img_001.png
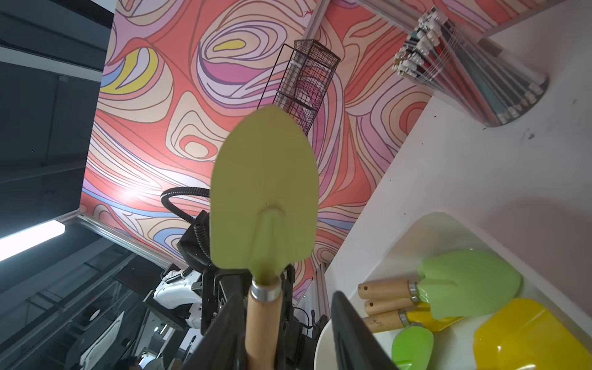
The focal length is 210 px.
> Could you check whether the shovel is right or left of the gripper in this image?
Right
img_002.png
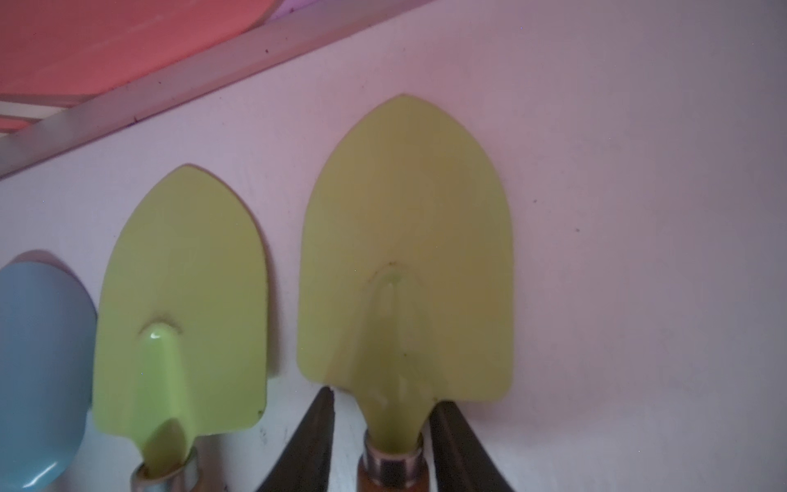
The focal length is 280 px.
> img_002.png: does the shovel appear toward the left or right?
Left
